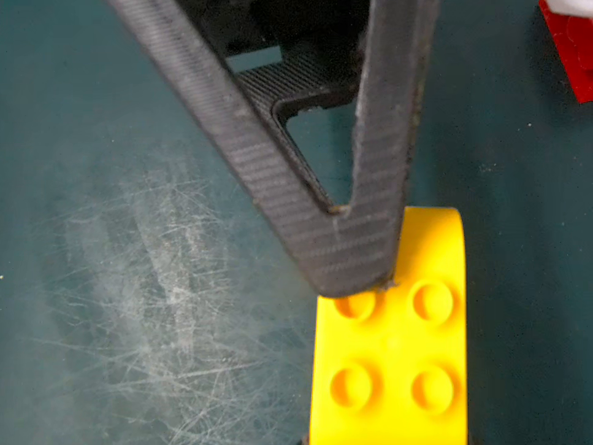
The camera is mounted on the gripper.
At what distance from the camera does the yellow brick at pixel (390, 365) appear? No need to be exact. 0.09 m.
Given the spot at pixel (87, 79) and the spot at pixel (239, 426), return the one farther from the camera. The spot at pixel (87, 79).
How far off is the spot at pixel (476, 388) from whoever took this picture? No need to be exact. 0.17 m.
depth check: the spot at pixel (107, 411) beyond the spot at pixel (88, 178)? No.
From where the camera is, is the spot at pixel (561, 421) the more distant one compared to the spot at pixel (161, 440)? No.
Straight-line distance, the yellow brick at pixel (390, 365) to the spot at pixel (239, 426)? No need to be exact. 0.12 m.
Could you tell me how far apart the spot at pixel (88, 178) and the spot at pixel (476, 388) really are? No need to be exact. 0.21 m.
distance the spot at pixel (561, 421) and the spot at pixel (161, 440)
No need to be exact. 0.17 m.
